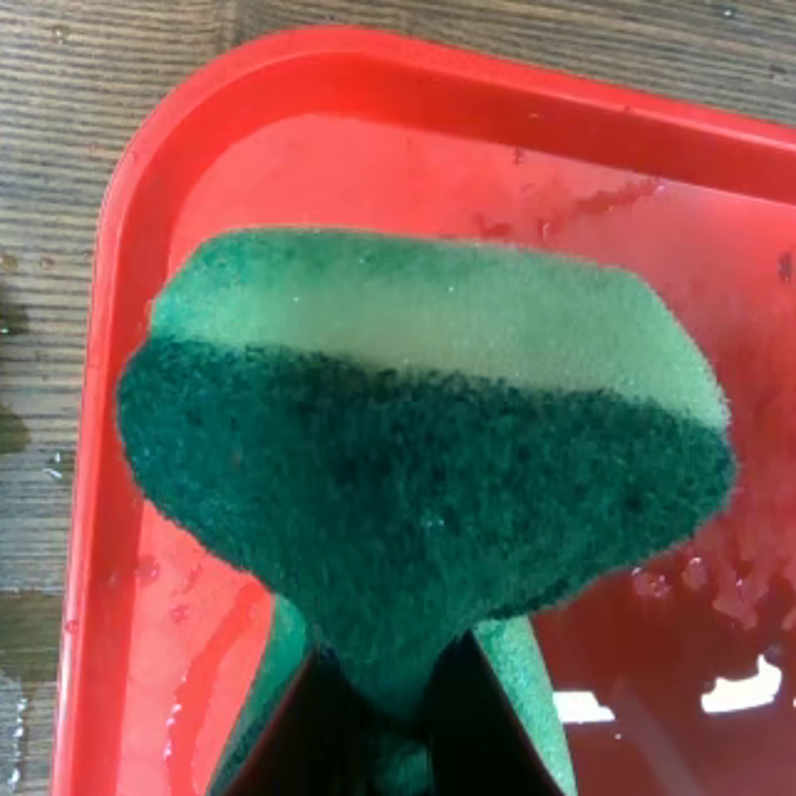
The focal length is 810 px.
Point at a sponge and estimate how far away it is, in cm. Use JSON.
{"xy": [425, 417], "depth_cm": 6.8}
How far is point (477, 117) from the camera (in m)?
0.172
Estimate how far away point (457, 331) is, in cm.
7.0
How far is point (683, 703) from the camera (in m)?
0.234
